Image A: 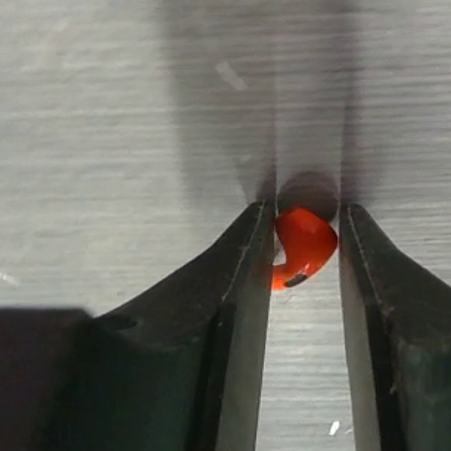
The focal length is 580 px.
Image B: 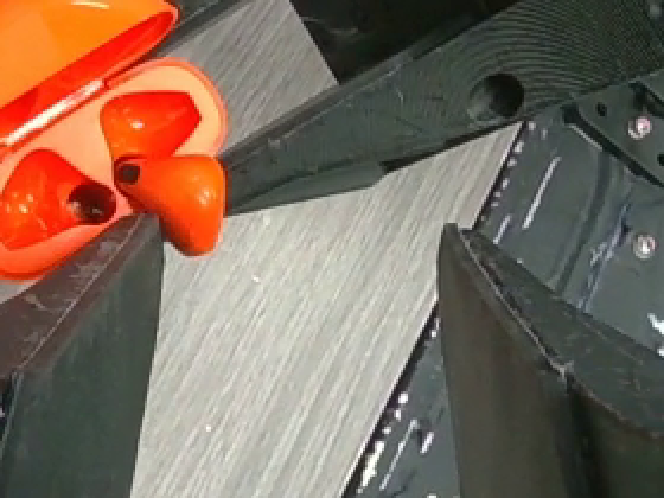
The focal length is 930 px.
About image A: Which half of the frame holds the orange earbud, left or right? right
